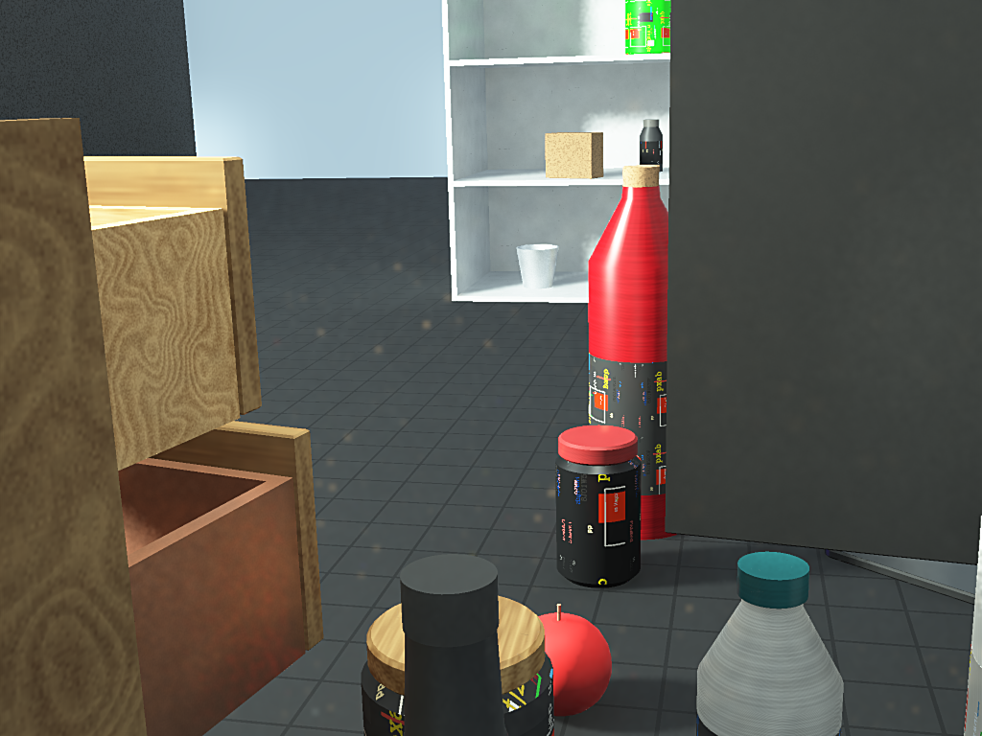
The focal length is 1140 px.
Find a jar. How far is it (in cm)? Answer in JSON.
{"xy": [598, 506], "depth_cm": 85.4}
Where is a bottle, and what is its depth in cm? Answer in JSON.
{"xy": [769, 659], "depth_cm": 47.6}
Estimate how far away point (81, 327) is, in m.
0.336
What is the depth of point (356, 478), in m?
1.142
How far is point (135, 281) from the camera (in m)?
0.391
